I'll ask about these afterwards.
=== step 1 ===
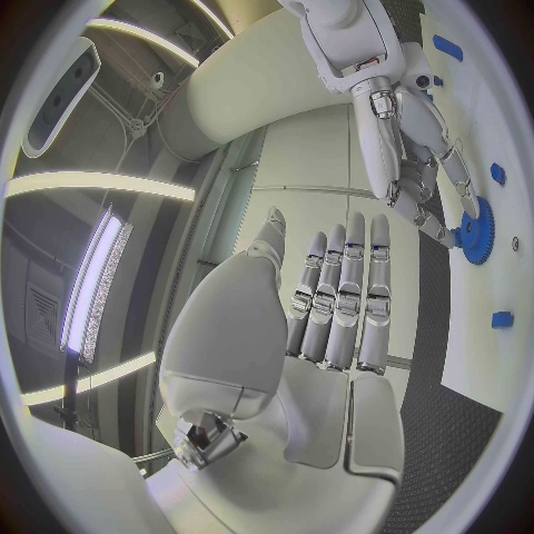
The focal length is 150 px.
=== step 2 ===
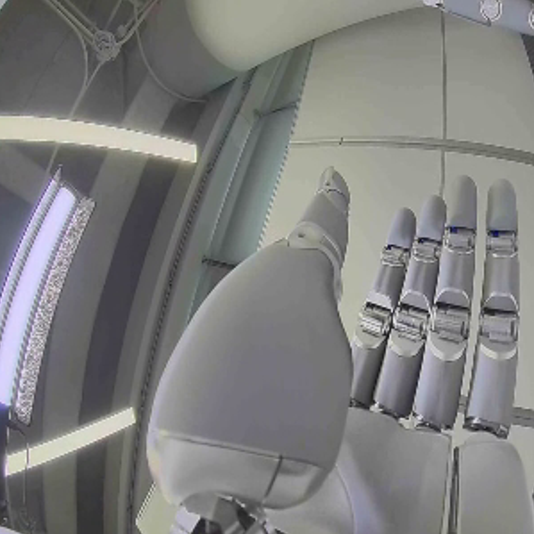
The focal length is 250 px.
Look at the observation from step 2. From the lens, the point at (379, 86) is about 1.08 metres away.
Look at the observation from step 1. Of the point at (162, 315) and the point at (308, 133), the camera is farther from the point at (162, 315).
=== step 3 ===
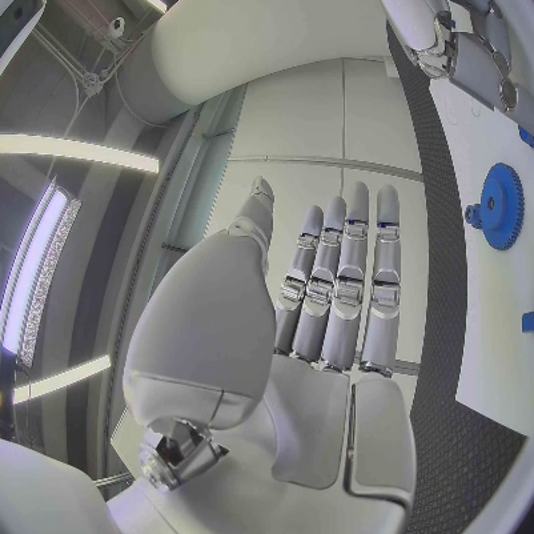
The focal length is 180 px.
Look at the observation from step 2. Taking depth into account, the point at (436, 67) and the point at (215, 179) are 1.69 metres apart.
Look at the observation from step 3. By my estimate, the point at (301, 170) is 1.08 metres from the camera.
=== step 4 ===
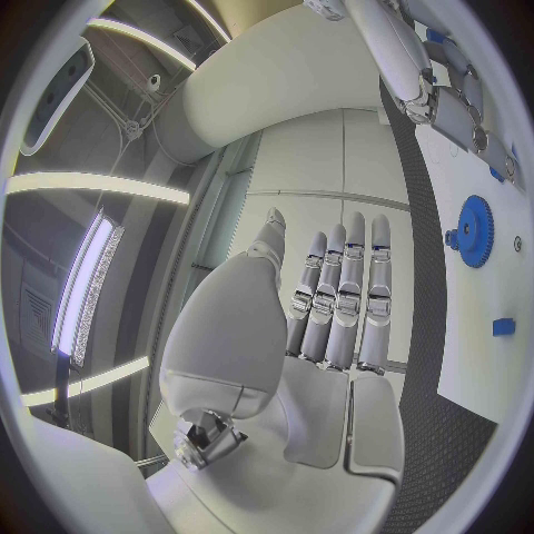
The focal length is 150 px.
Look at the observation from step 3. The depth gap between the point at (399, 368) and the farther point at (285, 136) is 0.45 metres.
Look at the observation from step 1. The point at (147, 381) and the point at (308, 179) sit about 2.55 metres from each other.
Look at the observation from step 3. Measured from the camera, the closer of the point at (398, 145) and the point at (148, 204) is the point at (398, 145).
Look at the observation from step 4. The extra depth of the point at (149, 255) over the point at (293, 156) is 0.32 metres.
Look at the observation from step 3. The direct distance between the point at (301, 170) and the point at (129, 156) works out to 1.50 metres.
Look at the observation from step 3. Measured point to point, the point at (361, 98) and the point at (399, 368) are 1.38 metres apart.
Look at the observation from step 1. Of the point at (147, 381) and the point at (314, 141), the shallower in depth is the point at (314, 141).
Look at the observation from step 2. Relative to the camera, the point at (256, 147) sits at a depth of 2.06 metres.
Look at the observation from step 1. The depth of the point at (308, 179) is 1.12 metres.
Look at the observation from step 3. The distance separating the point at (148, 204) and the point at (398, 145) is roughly 2.07 metres.
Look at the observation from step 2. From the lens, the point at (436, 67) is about 0.88 metres away.
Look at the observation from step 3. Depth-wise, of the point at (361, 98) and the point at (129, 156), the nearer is the point at (361, 98).
